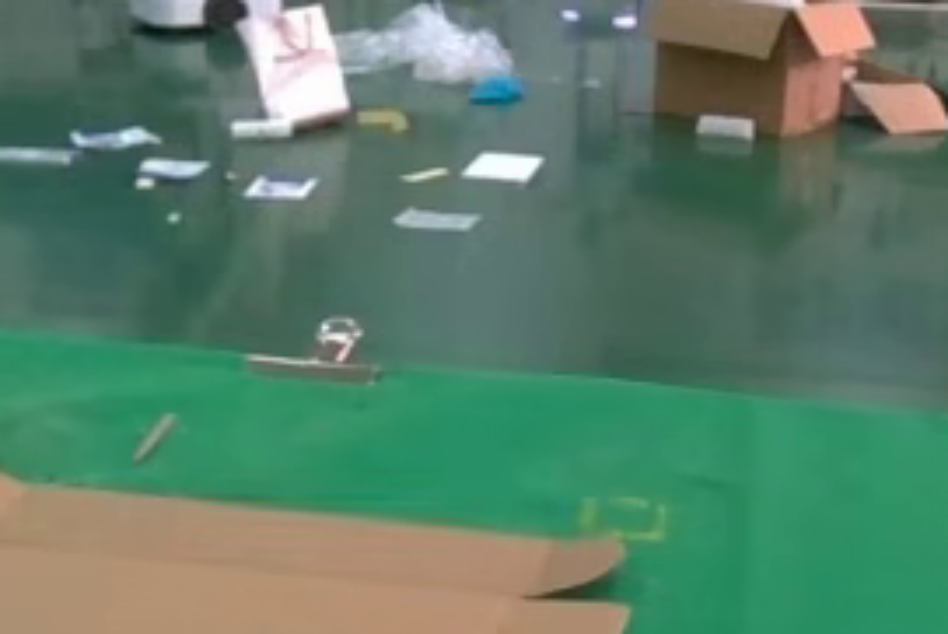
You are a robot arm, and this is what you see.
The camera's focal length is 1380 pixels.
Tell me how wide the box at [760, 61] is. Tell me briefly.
0.33 meters

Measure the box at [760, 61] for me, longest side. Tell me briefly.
0.56 meters end to end.

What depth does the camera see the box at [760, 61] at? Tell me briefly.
Looks like 4.02 meters.

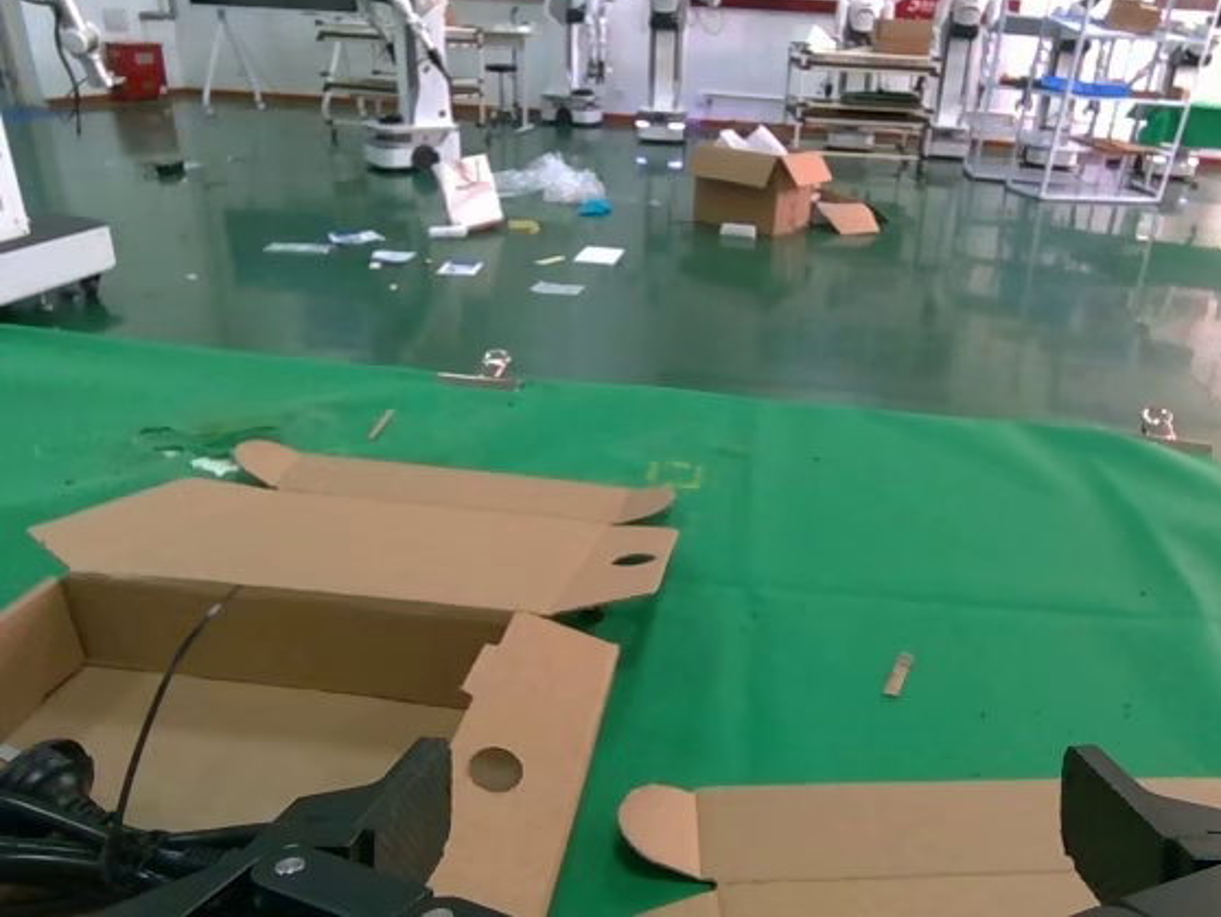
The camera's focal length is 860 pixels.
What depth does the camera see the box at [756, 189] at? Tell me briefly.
Looks like 4.05 meters.

